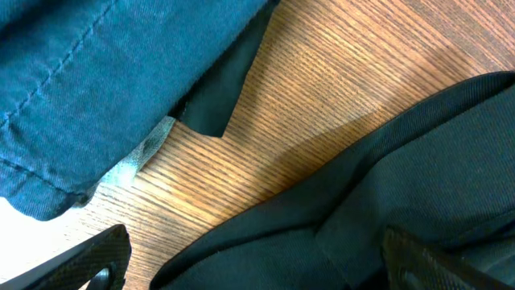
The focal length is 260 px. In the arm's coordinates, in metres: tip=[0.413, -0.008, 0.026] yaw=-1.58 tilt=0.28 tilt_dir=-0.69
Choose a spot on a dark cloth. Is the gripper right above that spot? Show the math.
Dark cloth: at (421, 180)
Going straight down, the gripper lands at: (242, 195)
Offset right in the picture ≈ 0.089 m
Offset up in the picture ≈ 0.008 m
Picture right, in the arm's axes = (cos(yaw), sin(yaw)) = (cos(-1.58), sin(-1.58)) = (-0.009, -1.000)
Picture up, in the arm's axes = (-sin(yaw), cos(yaw)) = (1.000, -0.009)
Move = offset right × picture right + offset up × picture up = 0.089 × (-0.009, -1.000) + 0.008 × (1.000, -0.009) = (0.007, -0.089) m
Goal = tip + move = (0.413, -0.008) + (0.007, -0.089) = (0.420, -0.097) m
Length of the move = √(0.007² + (-0.089)²) = 0.089 m
Lined up (within 0.02 m)? 0.089 ≥ 0.02, so no
